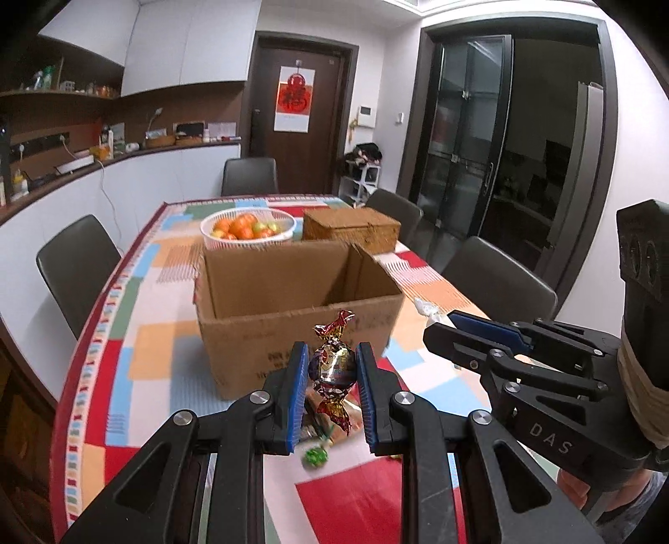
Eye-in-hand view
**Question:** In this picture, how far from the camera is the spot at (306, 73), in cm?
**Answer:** 178.4 centimetres.

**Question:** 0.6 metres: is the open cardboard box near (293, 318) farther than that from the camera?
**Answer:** Nope.

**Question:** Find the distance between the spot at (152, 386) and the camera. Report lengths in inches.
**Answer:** Around 11.1 inches.

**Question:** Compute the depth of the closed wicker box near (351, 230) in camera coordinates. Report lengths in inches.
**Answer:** 24.8 inches or so.

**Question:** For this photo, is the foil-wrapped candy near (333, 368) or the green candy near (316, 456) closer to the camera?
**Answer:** That's the foil-wrapped candy.

